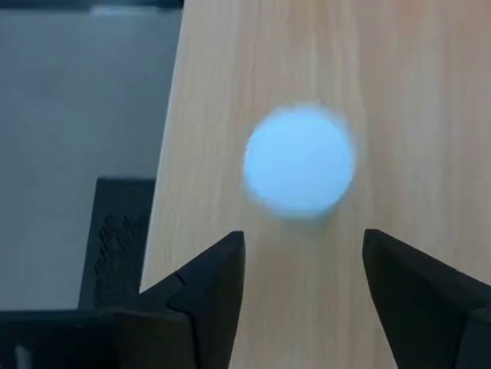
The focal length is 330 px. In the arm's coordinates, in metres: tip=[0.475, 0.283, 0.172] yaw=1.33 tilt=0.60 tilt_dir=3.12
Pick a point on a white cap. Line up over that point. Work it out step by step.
White cap: at (299, 175)
Going straight down, the gripper lands at: (307, 248)
Offset right in the image: about 0.002 m
Offset up in the image: about 0.013 m
Image right, in the arm's axes = (cos(yaw), sin(yaw)) = (cos(1.33), sin(1.33)) = (0.238, 0.971)
Image up, in the arm's axes = (-sin(yaw), cos(yaw)) = (-0.971, 0.238)
Move = offset right * image right + offset up * image up = 0.002 * (0.238, 0.971) + 0.013 * (-0.971, 0.238) = (-0.012, 0.005) m
Goal = tip + move = (0.475, 0.283) + (-0.012, 0.005) = (0.463, 0.288) m
Distance to move = sqrt((-0.012)^2 + 0.005^2) = 0.013 m
Already lined up (within 0.02 m)? 0.013 < 0.02, so yes
